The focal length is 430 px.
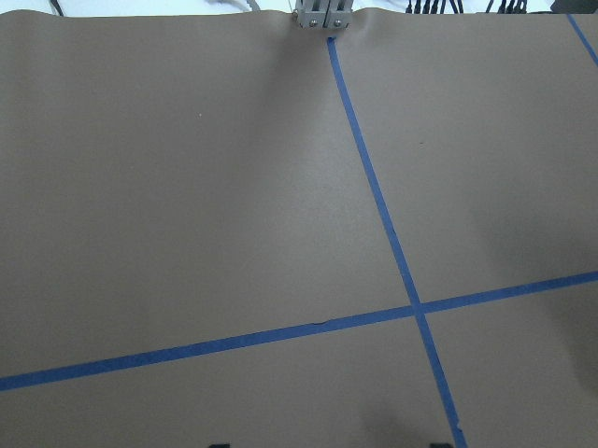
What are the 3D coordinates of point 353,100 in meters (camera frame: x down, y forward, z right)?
(-0.150, 0.519, 0.065)

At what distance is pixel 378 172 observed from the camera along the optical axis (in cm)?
47.9

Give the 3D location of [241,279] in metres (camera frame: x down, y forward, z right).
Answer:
(0.050, 0.403, -0.053)

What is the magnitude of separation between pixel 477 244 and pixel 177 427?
0.339 m

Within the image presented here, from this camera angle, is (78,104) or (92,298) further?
(78,104)

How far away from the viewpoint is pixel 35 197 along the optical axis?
40.5 centimetres

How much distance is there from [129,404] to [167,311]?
0.259 ft

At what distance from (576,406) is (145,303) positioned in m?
0.406

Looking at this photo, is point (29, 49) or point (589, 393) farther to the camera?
point (29, 49)

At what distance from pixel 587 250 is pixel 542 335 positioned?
12.5 cm

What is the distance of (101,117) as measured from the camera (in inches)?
17.87

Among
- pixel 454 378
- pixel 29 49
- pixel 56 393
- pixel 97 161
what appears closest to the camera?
pixel 56 393

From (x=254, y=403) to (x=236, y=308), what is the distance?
0.268 ft

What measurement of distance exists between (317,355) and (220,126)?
261 millimetres

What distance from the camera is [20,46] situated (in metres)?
0.473

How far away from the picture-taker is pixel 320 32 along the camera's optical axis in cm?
55.8

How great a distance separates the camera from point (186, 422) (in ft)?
1.133

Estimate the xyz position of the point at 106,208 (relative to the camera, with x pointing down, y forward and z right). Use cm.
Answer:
(-1.6, 41.2, -18.3)

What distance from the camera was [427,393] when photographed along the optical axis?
0.385 metres

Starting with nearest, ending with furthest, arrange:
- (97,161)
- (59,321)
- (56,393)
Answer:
1. (56,393)
2. (59,321)
3. (97,161)

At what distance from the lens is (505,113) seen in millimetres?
549

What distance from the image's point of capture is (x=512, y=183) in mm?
502

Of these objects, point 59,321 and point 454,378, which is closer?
point 59,321
